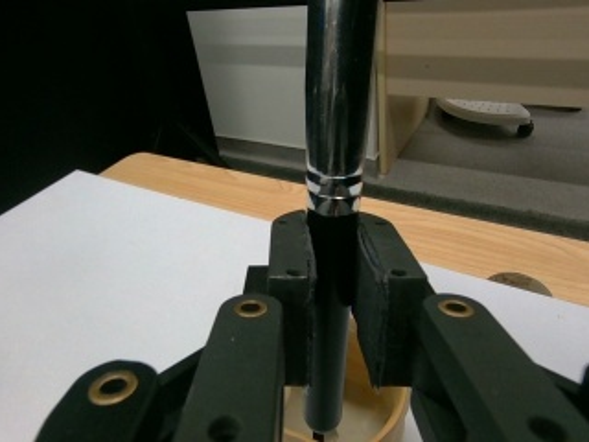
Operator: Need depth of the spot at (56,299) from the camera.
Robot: about 13.8 in
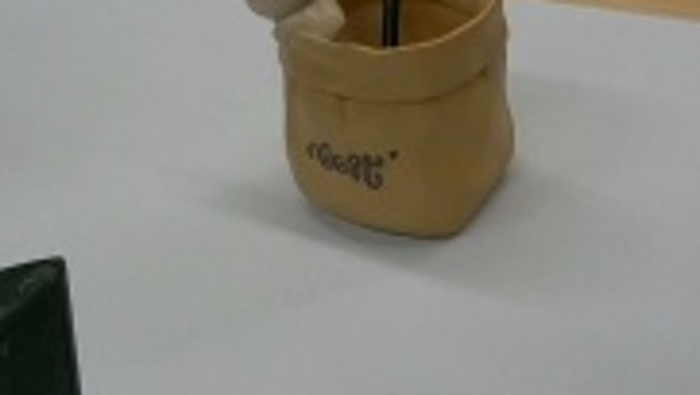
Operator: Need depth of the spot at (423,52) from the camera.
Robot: about 10.0 in
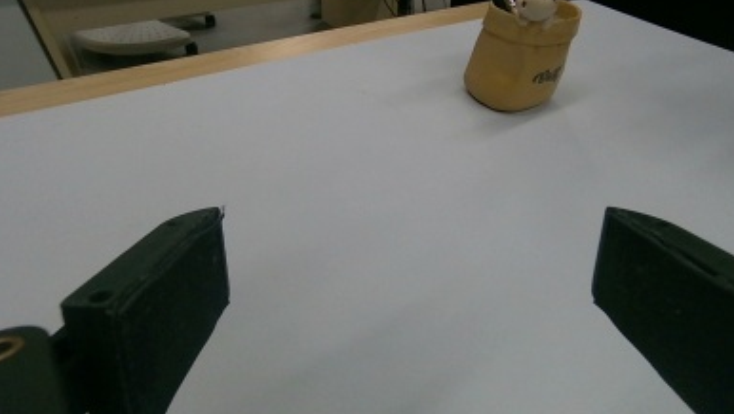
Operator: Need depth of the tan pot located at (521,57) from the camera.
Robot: about 12.7 in
